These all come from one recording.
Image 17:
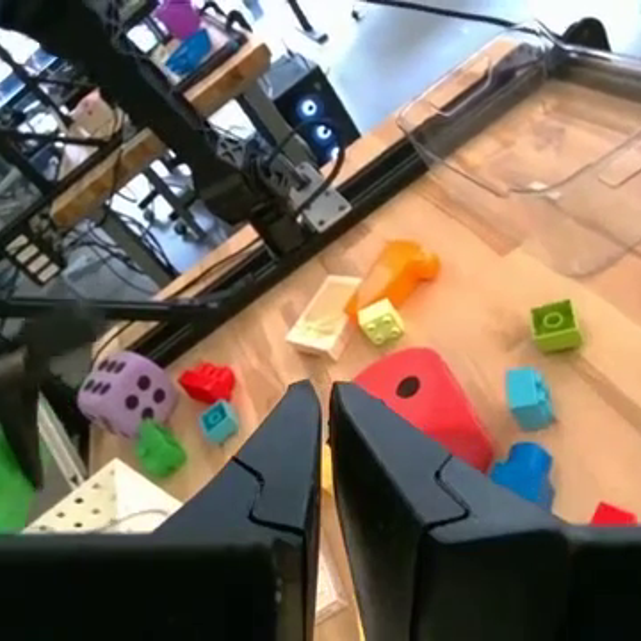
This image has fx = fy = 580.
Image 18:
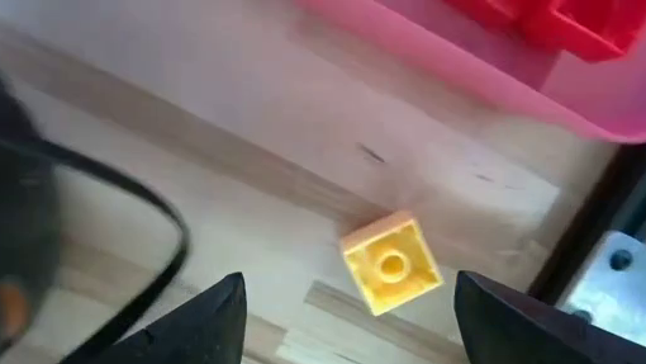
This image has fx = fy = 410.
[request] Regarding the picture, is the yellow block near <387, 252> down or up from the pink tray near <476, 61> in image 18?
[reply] down
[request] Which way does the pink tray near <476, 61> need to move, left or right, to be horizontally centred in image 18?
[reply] left
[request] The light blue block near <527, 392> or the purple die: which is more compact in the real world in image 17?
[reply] the light blue block
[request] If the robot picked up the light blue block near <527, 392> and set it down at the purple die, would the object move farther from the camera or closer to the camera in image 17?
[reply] farther
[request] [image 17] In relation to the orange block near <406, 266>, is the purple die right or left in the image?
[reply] left
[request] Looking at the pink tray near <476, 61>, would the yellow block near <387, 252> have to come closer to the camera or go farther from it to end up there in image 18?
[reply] closer
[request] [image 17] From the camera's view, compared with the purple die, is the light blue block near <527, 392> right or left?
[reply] right
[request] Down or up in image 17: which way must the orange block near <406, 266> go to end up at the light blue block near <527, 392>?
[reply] down
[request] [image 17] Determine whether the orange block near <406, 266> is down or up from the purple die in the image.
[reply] up
